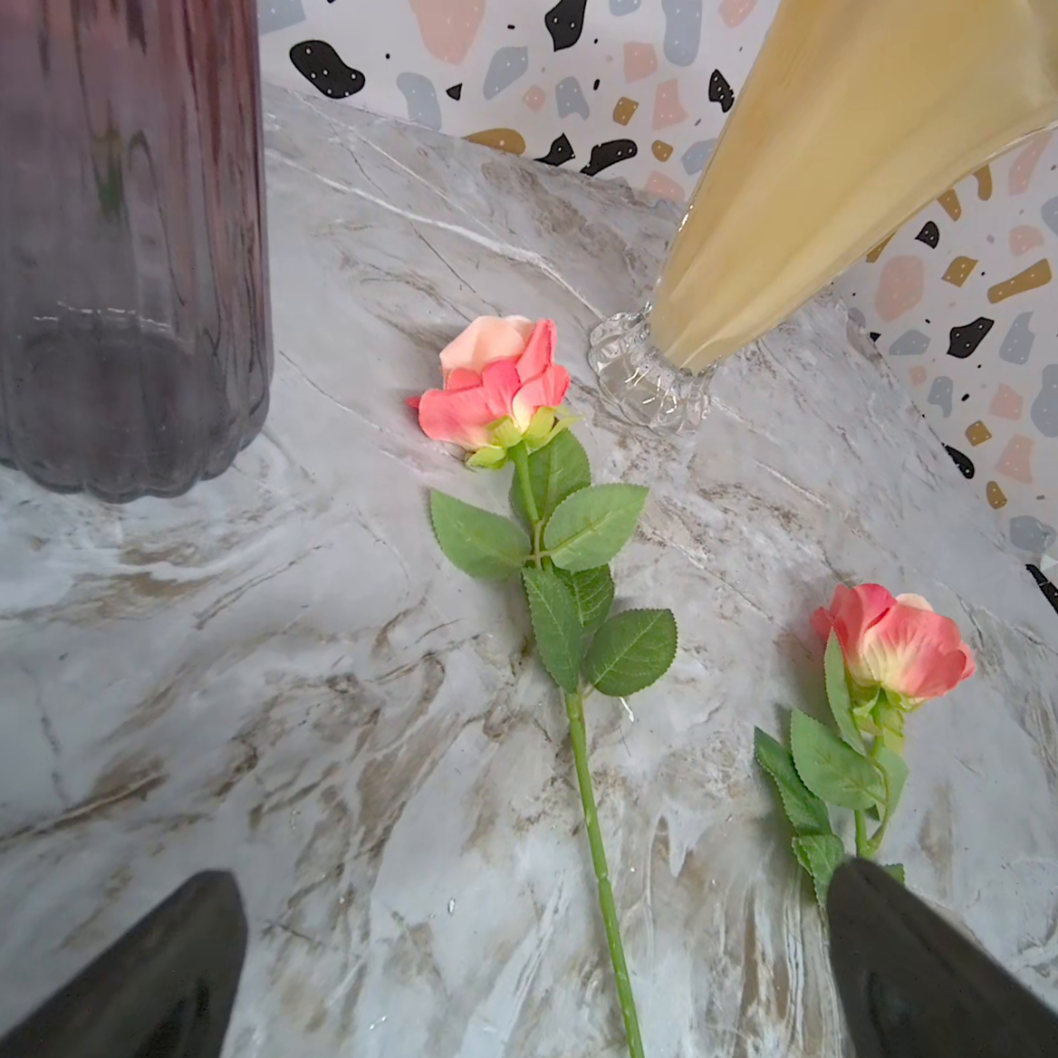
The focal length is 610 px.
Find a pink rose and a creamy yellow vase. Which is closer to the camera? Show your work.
Pink rose: pixel (902, 649), depth ≈ 32.3 cm
Creamy yellow vase: pixel (902, 80), depth ≈ 23.1 cm
Depths: 23.1 < 32.3
Closer: creamy yellow vase
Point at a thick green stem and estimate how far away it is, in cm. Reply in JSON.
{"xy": [576, 706], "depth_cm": 25.4}
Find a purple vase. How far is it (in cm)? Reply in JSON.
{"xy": [69, 99], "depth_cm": 13.0}
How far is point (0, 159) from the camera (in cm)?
13.8
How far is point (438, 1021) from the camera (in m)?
0.190
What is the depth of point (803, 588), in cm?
38.2
